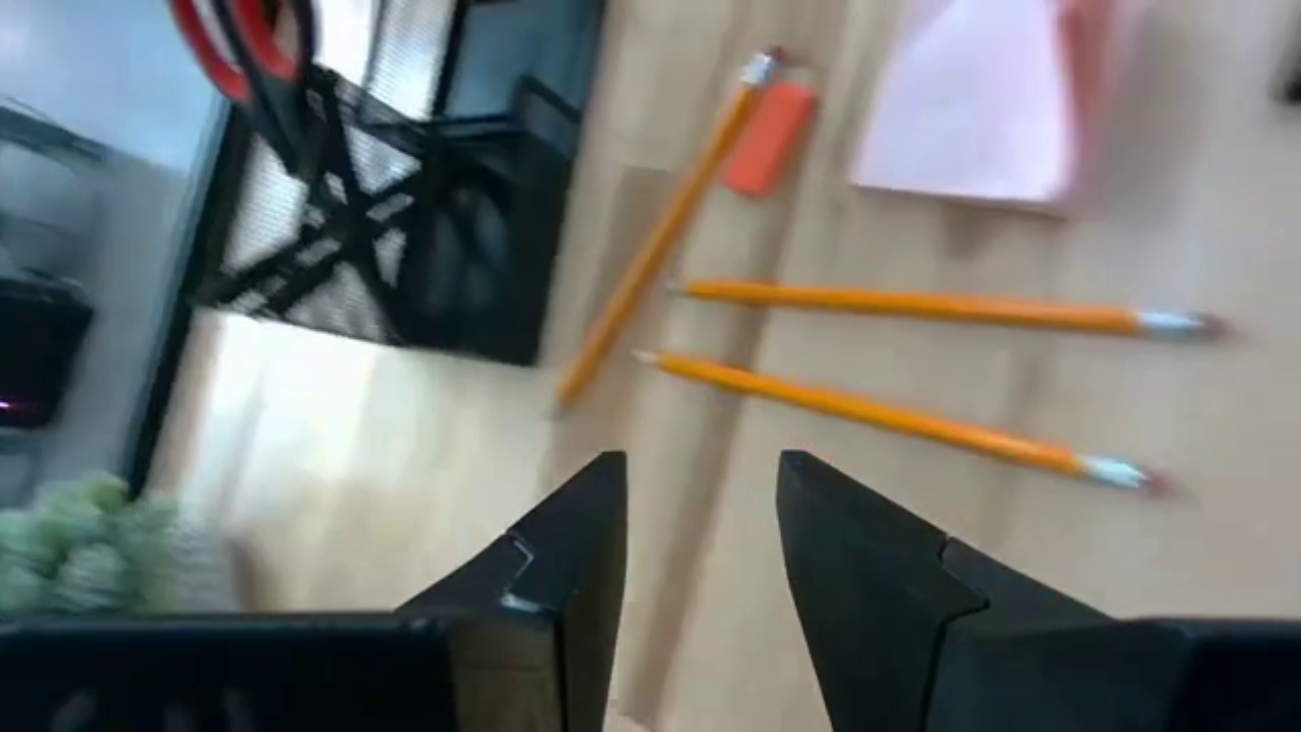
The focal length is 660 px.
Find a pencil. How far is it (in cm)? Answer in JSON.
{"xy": [856, 407], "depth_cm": 23.5}
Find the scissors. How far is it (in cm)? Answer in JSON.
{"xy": [259, 80], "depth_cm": 25.2}
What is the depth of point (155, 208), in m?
2.308
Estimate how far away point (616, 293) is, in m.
0.292
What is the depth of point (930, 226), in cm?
23.6
